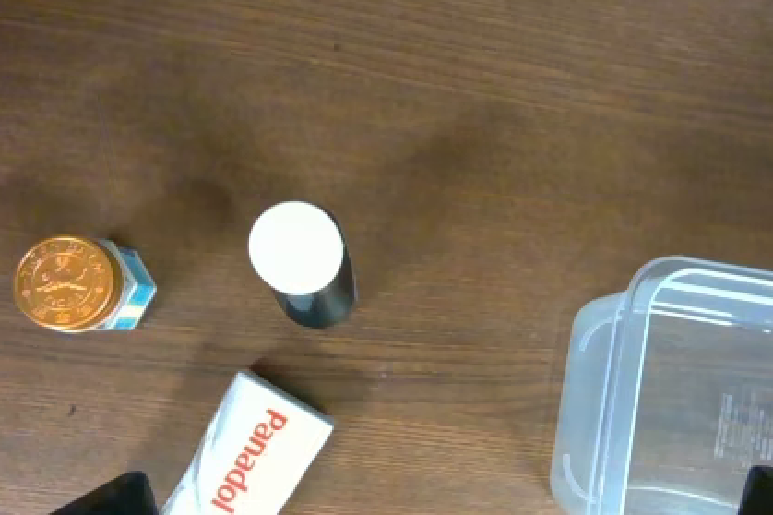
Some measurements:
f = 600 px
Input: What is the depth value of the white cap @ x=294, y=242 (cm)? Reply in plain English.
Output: Its depth is about 19.7 centimeters.
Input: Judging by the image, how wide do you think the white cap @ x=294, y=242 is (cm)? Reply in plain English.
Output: About 3.0 centimeters.
